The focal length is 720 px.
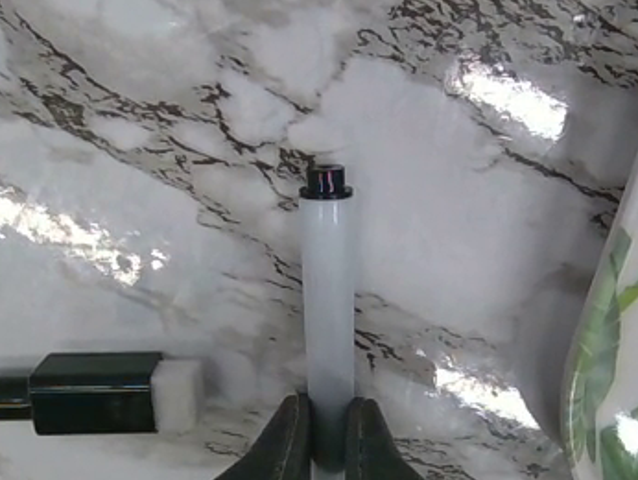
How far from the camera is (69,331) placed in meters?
0.143

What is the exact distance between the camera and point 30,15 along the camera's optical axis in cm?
12.8

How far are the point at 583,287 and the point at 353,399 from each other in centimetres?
5.2

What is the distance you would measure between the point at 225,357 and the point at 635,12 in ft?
0.327

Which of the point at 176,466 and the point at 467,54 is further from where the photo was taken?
the point at 176,466

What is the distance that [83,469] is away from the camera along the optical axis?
5.97 inches

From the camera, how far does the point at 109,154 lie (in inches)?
5.30

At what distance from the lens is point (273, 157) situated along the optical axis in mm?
135

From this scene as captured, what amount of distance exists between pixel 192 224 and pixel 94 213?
0.70 inches

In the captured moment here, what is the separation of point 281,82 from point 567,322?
2.91 inches

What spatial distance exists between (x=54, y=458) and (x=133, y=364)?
32 millimetres

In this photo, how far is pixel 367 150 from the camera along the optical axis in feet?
0.444

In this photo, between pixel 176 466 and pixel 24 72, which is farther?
pixel 176 466

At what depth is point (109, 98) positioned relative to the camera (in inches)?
5.20

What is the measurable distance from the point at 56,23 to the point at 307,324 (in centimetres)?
6.7

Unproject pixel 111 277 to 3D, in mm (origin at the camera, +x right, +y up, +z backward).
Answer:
(-39, -8, -141)

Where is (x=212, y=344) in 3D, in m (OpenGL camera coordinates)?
(-0.021, -0.021, -0.145)

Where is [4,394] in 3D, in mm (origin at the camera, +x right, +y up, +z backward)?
(-59, -29, -137)

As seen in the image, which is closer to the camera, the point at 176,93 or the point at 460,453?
the point at 176,93

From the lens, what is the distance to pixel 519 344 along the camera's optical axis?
14.6cm

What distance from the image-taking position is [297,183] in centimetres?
13.7
